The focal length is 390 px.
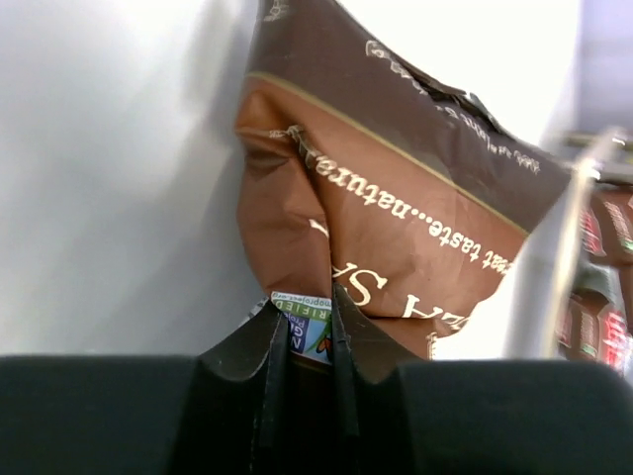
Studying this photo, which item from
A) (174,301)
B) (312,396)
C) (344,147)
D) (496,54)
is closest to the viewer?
(312,396)

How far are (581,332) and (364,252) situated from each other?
1.587 feet

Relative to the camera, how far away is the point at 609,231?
418 millimetres

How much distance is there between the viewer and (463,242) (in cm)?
14.8

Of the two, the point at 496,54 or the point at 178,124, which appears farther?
the point at 496,54

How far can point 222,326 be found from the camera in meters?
0.172

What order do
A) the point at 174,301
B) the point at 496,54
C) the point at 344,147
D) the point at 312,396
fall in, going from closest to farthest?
the point at 312,396 < the point at 344,147 < the point at 174,301 < the point at 496,54

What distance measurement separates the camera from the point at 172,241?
0.145m

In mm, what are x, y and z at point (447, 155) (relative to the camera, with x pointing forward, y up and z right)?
(142, 31, 48)

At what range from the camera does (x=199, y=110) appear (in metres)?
0.141

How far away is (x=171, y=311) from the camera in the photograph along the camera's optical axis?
151mm

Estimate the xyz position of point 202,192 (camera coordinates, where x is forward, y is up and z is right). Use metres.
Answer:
(0.150, 0.019, -0.045)

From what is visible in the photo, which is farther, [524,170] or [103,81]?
[524,170]

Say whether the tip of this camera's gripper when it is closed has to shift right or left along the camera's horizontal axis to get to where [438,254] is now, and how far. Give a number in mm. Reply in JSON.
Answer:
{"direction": "right", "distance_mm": 47}

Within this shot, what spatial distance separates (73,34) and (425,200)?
120 millimetres

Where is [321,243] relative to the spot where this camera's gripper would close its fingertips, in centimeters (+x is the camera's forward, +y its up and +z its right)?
(-3.3, 1.8, 0.3)

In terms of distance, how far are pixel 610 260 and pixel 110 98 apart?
50.7cm

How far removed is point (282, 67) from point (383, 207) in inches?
2.16

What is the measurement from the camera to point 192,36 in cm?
13.4

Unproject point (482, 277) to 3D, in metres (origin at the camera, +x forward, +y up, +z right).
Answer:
(0.157, -0.015, 0.067)

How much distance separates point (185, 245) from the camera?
0.150 m

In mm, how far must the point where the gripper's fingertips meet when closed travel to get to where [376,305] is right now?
26

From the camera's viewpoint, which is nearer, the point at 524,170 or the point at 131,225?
the point at 131,225

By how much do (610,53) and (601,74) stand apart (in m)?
0.032

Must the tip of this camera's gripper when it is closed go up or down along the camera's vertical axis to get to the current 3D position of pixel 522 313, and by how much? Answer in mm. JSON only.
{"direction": "down", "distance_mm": 89}

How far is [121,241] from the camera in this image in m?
0.131

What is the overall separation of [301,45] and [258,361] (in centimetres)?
9.6
